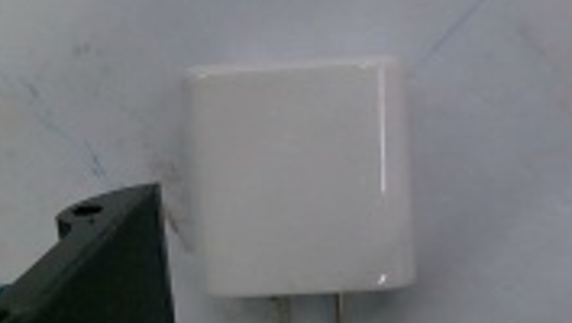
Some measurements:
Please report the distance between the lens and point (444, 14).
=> 16.6 cm from the camera.
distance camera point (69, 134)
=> Close to 18.1 cm.
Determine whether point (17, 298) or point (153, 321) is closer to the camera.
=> Point (17, 298) is closer.
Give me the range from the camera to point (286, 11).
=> Around 17.2 cm.
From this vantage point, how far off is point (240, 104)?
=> Somewhere near 15.0 cm.
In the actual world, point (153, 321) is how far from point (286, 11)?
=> That's roughly 8.9 cm.
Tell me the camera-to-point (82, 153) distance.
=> The camera is 18.0 cm from point (82, 153).
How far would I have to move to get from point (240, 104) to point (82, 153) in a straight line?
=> It comes to 5.1 cm.
